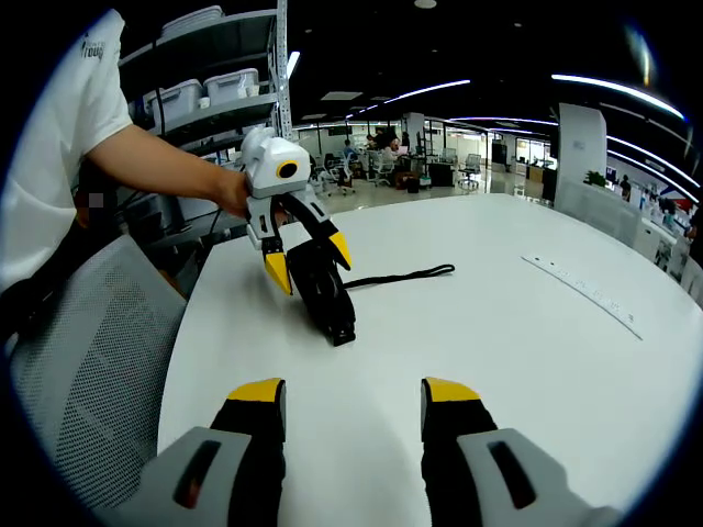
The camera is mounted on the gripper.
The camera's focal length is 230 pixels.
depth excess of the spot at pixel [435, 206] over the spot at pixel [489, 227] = 6.7 in
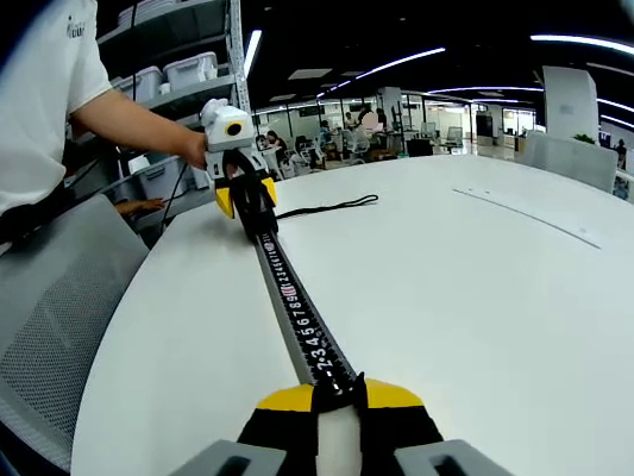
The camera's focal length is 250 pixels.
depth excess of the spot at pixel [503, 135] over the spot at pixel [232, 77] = 141.6 in
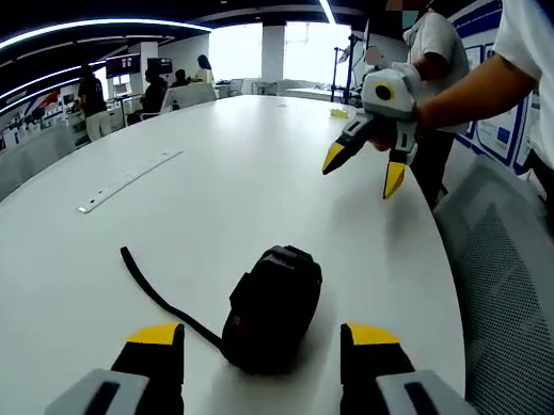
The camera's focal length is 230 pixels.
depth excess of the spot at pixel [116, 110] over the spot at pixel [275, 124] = 66.7 in
